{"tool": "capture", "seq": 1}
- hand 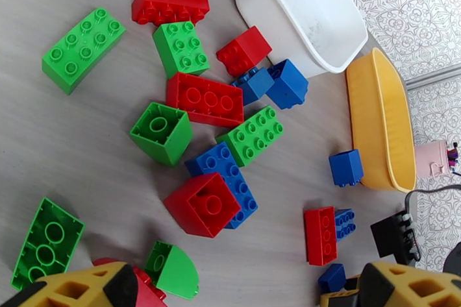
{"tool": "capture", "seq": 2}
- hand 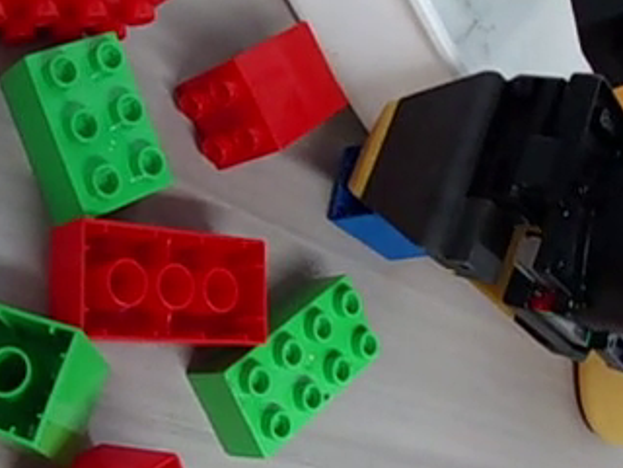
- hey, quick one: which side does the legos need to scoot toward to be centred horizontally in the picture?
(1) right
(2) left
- (1)
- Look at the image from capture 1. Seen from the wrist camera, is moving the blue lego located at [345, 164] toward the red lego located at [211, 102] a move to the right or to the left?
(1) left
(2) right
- (1)
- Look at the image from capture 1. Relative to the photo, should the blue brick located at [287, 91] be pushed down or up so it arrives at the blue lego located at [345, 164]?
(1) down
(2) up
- (1)
